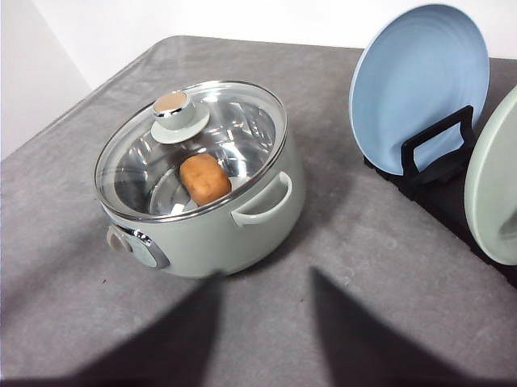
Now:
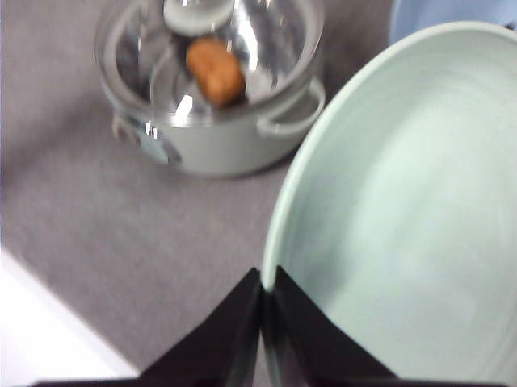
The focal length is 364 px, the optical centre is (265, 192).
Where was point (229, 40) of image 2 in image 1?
[220, 157]
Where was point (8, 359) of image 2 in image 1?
out of view
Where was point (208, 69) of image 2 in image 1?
[194, 175]
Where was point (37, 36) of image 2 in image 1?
[65, 178]
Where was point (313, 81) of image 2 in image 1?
[283, 172]
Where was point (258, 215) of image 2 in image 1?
[251, 316]
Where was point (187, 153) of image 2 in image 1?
[172, 254]
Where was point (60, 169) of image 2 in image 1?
[66, 290]
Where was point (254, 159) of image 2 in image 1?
[240, 254]
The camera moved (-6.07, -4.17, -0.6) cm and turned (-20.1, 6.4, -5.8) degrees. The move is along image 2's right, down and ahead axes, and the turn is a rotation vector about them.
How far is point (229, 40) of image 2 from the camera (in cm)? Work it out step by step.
Same point in image 1: (220, 157)
Lens distortion: small
Corrected for the turn = (220, 157) rotated by (20.1, -6.4, 5.8) degrees = (182, 8)
Disparity in x = 182 - 229 = -47 px
Pixels from centre = 182 - 265 = -83 px
Depth = (focal length · move right - pixels from centre · move ahead) / disparity = (364 · (-6.07) - (-83) · (-0.6)) / (-47) = (-2209.48 - 49.8) / (-47) = -2259.28 / (-47) = 48.1 cm
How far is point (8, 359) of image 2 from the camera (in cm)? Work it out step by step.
Same point in image 1: out of view, so can't triangulate
Depth ≈ 39.7 cm
